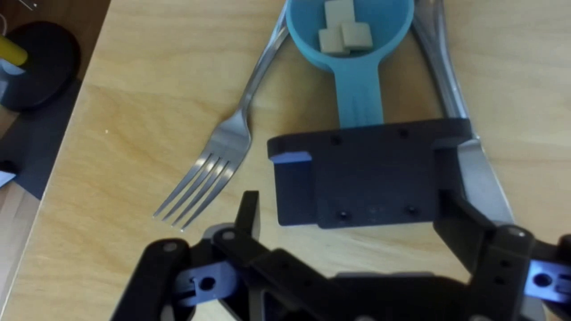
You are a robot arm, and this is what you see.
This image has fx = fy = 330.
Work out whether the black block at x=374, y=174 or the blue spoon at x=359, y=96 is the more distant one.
the blue spoon
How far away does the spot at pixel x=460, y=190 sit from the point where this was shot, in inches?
6.5 inches
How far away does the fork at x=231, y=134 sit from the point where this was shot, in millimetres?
206 millimetres
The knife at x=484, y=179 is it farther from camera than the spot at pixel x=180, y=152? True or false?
false
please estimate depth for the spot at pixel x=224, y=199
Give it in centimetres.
19.9 centimetres
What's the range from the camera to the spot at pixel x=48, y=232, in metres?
0.210 metres
